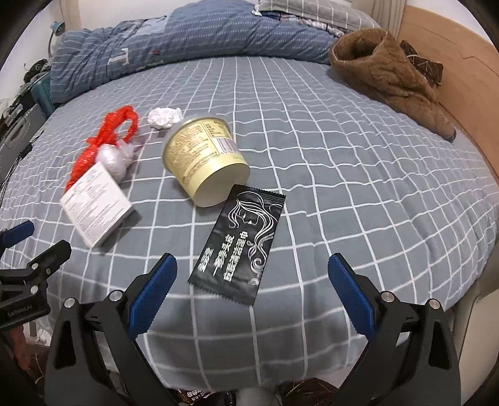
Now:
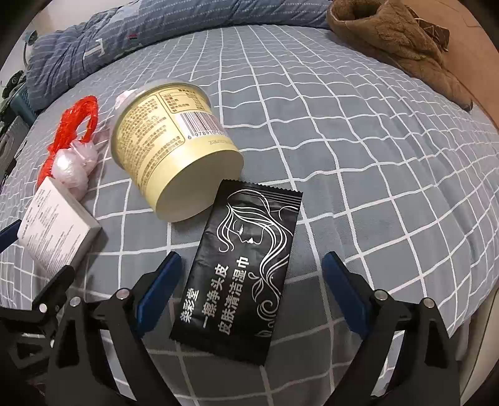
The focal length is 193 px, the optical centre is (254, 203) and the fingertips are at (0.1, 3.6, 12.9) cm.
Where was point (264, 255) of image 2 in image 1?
[258, 231]
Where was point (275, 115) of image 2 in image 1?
[273, 144]
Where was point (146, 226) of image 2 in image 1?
[175, 210]
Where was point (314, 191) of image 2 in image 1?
[294, 197]
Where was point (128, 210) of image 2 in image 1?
[160, 199]
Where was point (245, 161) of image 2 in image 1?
[251, 173]
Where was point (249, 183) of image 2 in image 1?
[251, 188]
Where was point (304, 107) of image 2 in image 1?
[296, 140]
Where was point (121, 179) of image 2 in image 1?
[154, 176]
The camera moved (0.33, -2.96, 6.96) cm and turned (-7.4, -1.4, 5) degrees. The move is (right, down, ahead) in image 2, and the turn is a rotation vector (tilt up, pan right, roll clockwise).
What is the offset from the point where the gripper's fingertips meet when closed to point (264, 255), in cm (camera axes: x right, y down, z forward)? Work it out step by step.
In image 1: (258, 231)
Lens distortion: small
Corrected for the turn = (258, 231) rotated by (7.4, 1.4, -5) degrees = (264, 205)
Parallax in y = 205 - 255 = -50 px
Pixels from centre = 205 - 203 = 2 px
Depth = (focal length * move down - pixels from centre * move ahead) / parallax = (193 * (-2.96) - 2 * 6.96) / (-50) = (-571.28 - 13.92) / (-50) = -585.2 / (-50) = 11.7 cm
Right of the camera = (x - centre x) * depth / focal length = (264 - 254) * 11.7 / 193 = 0.6 cm
Down from the camera = (y - centre y) * depth / focal length = (255 - 203) * 11.7 / 193 = 3.2 cm
From the fingertips = (right, down, depth) - fingertips = (0.6, 3.2, 11.7) - (0.1, 3.6, 12.9) = (0.5, -0.4, -1.2) cm
Between the fingers? yes
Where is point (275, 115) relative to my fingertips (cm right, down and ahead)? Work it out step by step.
In image 1: (273, 144)
Lens distortion: small
Corrected for the turn = (273, 144) rotated by (7.4, 1.4, -5) degrees = (272, 114)
Parallax in x = 272 - 275 = -3 px, too small to triangulate
Depth by eye: about 18.6 cm
Right of the camera: about 2.2 cm
Down from the camera: about -9.2 cm
From the fingertips = (right, down, depth) - fingertips = (2.2, -9.2, 18.6) - (0.1, 3.6, 12.9) = (2.1, -12.8, 5.7) cm
Between the fingers? no
